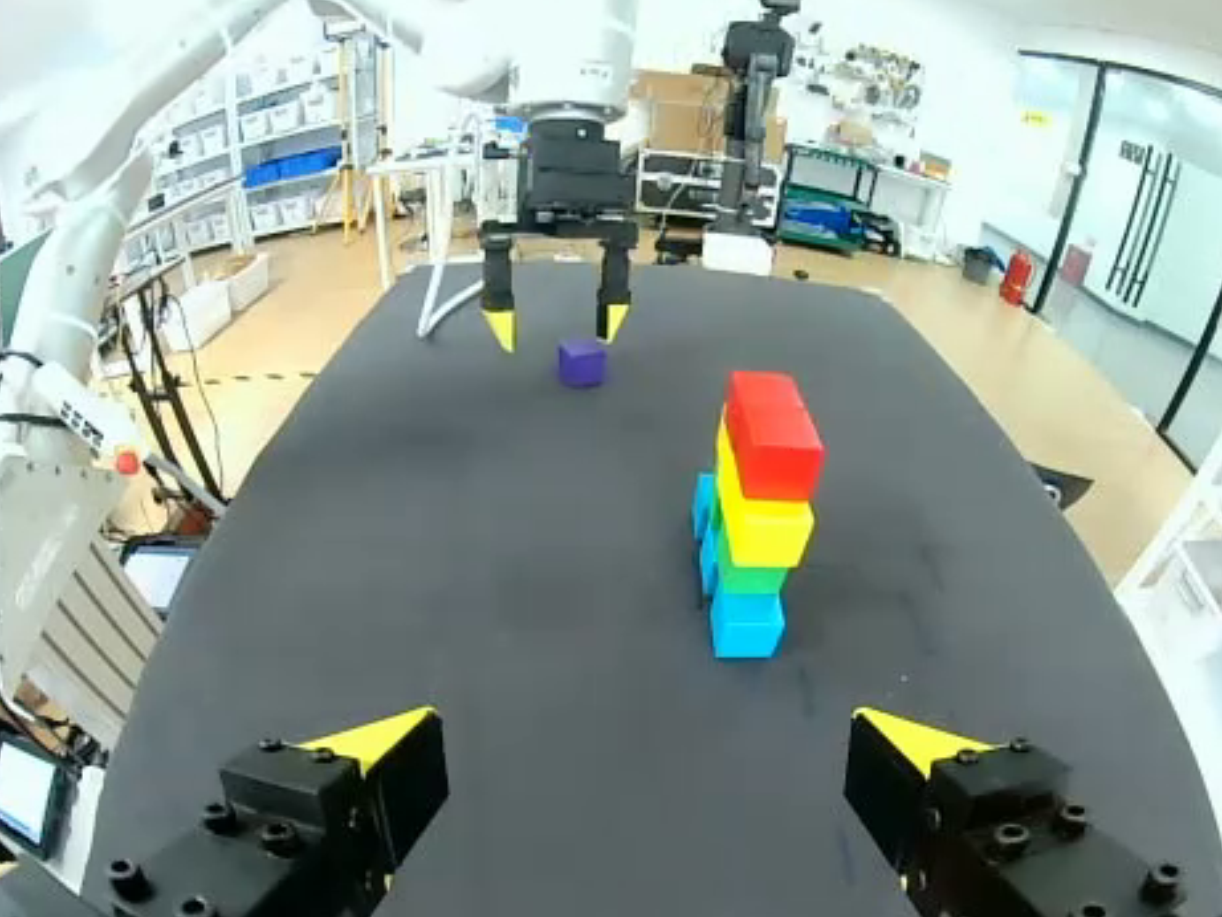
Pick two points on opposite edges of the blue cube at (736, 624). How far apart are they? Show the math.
True span ~ 3.5 cm
Edge pixels: (711, 624), (783, 624)
Span in pixels = 783 - 711 = 72 px
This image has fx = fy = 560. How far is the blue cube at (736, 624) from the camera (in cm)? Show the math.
Depth = focal length * true span / span in pixels = 560 * 3.5 / 72 = 27.2 cm
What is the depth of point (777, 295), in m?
0.673
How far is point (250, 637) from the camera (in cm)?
24.9
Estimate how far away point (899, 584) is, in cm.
33.4
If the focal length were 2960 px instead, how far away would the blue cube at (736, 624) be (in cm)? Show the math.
Depth = focal length * true span / span in pixels = 2960 * 3.5 / 72 = 143.9 cm
